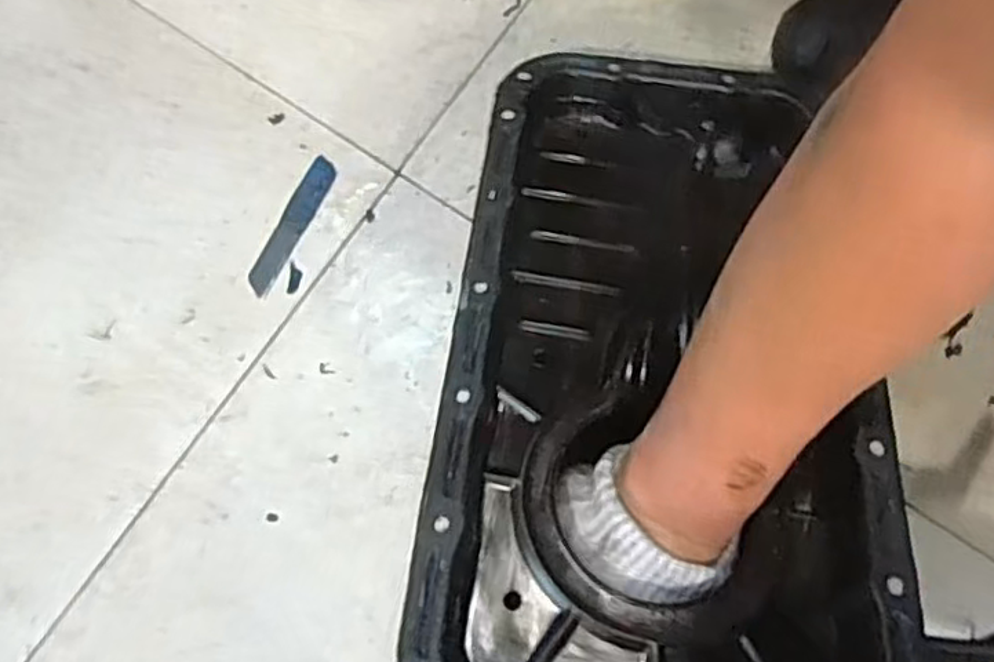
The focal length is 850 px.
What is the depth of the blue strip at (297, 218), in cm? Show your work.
Edges: (330, 160), (255, 296)
Real size ≈ 10.3 cm
Size in the image = sqrt((330 - 255)^2 + (296 - 160)^2) = 155 px
Distance from the camera = focal length * real size / size in the image = 850 * 10.3 / 155 = 56.5 cm
